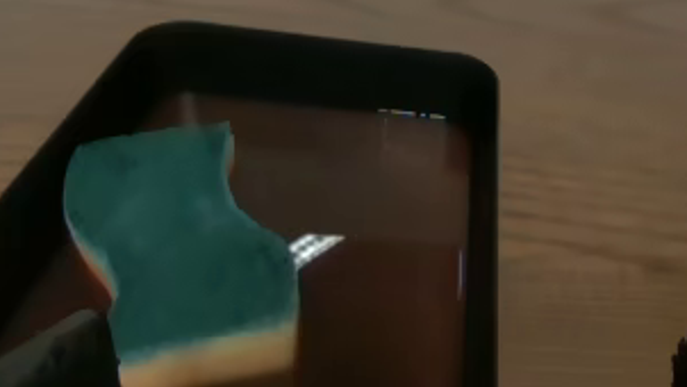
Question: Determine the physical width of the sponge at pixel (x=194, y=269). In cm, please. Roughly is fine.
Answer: ~6 centimetres

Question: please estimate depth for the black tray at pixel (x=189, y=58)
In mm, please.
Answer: ~393 millimetres

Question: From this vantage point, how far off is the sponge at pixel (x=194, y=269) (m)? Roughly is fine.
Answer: ~0.27 metres

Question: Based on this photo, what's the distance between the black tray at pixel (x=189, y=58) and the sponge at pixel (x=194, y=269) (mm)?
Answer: ~156 millimetres

